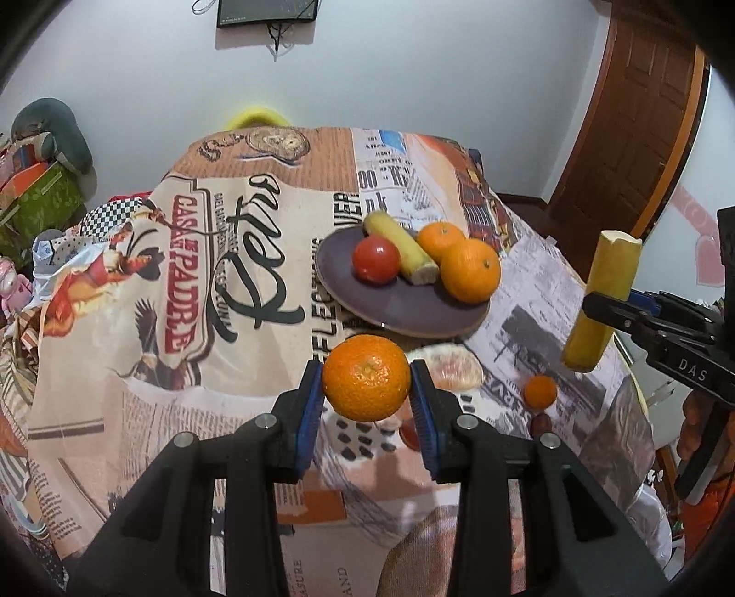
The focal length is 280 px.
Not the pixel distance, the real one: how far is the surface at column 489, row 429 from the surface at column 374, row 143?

That's roughly 0.587 metres.

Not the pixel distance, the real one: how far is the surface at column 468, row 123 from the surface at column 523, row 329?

That's roughly 1.487 metres.

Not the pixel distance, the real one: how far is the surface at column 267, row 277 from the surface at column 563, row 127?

That's roughly 2.282 metres.

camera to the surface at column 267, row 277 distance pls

Close to 0.283 metres.

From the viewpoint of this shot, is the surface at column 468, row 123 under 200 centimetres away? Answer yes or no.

Yes.

